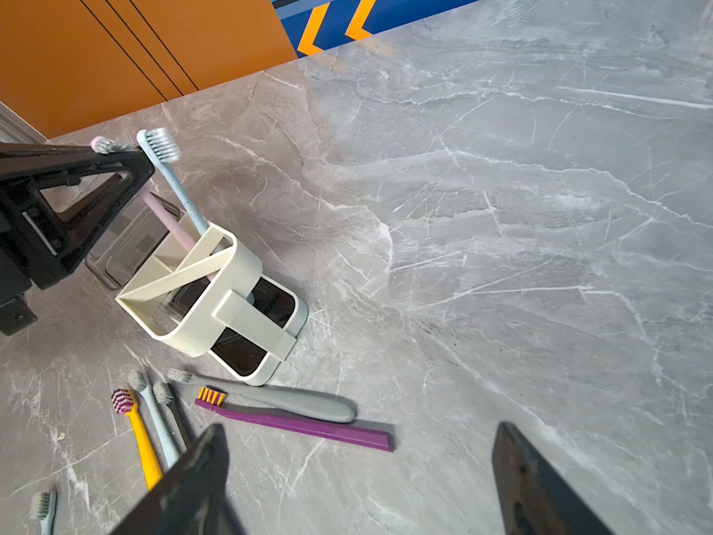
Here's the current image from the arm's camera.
On which side, left or right, of the fingers is the grey toothbrush @ (314, 406)?
Options: left | right
Answer: left
Does the toothbrush holder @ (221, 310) lie on the left-hand or right-hand side of the gripper?
Options: left | right
Answer: left
In this wrist-cam shot, is the yellow toothbrush @ (124, 406) on the left or the right side of the fingers?
Options: left | right
Answer: left
would 4.1 inches of forward travel leave the gripper short of the yellow toothbrush @ (124, 406)
Options: Yes | No
Answer: Yes
